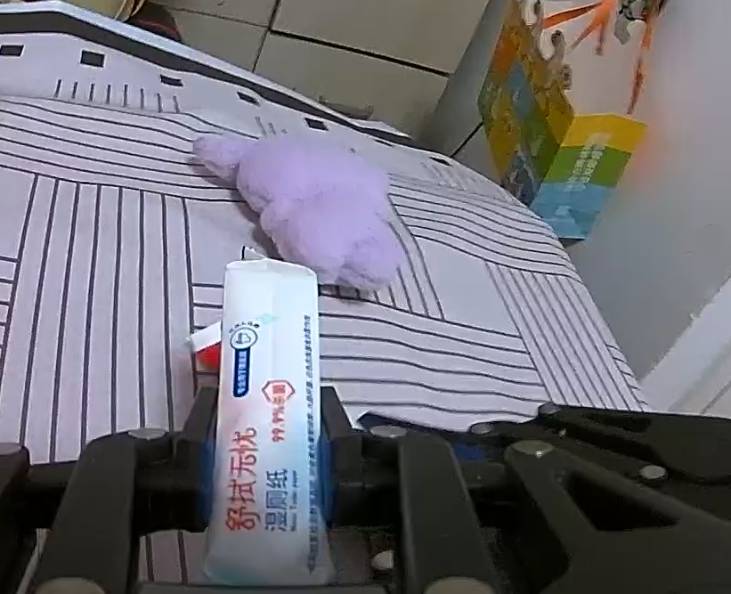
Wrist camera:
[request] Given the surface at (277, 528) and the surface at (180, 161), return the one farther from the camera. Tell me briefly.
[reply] Probably the surface at (180, 161).
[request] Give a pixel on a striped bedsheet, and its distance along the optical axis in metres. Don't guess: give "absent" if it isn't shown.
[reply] (93, 269), 0.25 m
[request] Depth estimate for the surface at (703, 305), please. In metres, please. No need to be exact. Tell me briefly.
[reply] Depth: 0.63 m.
